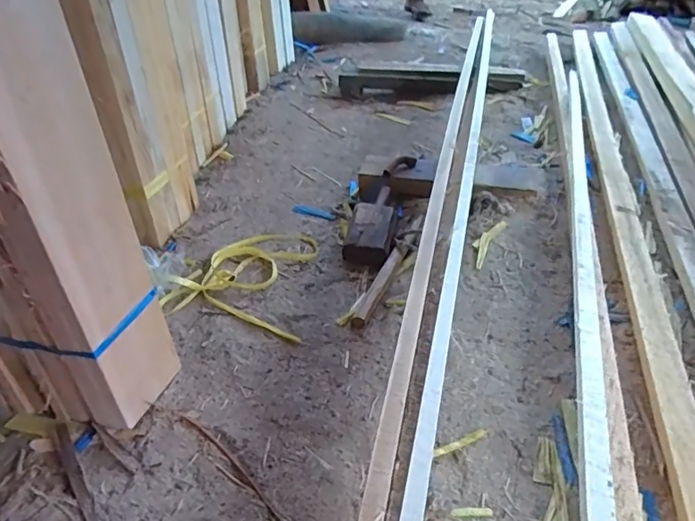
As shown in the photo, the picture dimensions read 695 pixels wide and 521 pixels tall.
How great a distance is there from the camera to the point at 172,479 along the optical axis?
2.977 feet

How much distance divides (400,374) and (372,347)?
12.52 inches

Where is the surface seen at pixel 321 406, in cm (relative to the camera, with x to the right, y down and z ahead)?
(-5.2, 29.0, 102.7)

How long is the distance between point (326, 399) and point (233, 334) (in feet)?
0.923

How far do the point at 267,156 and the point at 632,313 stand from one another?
127.6cm

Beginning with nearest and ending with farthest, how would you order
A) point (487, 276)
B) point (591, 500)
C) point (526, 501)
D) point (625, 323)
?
1. point (591, 500)
2. point (526, 501)
3. point (625, 323)
4. point (487, 276)

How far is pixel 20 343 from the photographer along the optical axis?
3.002 feet

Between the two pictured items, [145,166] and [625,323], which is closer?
[625,323]

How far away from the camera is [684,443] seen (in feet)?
2.855

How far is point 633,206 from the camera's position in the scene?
4.588 feet

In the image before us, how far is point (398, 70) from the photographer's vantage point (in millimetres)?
2190

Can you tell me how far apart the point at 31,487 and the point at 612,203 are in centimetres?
148.4

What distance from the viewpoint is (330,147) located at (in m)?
1.905

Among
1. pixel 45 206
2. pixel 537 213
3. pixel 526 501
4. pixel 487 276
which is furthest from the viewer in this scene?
pixel 537 213

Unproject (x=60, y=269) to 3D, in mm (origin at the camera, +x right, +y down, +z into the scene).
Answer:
(-417, 14, 749)

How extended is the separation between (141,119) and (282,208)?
0.491m

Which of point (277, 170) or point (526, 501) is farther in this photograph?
point (277, 170)

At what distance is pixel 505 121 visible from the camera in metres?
1.968

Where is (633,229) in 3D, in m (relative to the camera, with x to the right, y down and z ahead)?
(0.734, -0.079, 1.323)

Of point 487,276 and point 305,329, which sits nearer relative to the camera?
point 305,329

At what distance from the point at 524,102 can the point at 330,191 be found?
0.931 metres

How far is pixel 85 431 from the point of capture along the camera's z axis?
998 millimetres

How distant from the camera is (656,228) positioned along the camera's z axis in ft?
4.502
